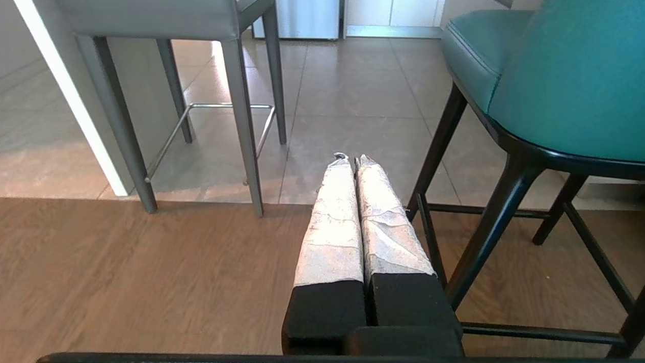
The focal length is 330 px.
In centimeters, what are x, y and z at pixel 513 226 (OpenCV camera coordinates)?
(60.2, 14.0, 102.0)

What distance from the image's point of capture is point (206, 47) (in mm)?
2331

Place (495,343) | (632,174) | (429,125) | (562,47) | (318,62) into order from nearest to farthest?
(562,47) < (632,174) < (495,343) < (429,125) < (318,62)

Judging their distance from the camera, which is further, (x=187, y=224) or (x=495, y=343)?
(x=187, y=224)

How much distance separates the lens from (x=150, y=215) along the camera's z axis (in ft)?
3.404

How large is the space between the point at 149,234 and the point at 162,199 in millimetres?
155

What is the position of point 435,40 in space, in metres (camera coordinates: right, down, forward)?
(0.855, -1.067, 2.474)

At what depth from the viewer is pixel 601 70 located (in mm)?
293

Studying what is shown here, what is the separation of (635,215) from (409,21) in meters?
1.924

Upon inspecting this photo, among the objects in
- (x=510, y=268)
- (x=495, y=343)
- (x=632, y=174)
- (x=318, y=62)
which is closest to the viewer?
(x=632, y=174)

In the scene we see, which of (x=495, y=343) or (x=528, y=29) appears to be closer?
(x=528, y=29)

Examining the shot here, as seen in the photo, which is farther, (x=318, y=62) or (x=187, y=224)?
(x=318, y=62)

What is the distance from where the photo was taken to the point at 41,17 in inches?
29.70

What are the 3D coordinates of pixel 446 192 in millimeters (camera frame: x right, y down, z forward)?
(431, 38, 1138)

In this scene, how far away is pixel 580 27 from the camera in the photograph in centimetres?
28.7

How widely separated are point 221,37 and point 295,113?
86.8 cm

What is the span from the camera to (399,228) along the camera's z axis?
98 millimetres

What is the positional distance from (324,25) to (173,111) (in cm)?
144.0

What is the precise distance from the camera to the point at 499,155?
1.317 meters

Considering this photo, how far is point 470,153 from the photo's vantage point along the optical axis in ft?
4.336

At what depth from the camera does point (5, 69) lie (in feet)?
5.645

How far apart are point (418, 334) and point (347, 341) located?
0.014m

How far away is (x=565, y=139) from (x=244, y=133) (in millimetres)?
698
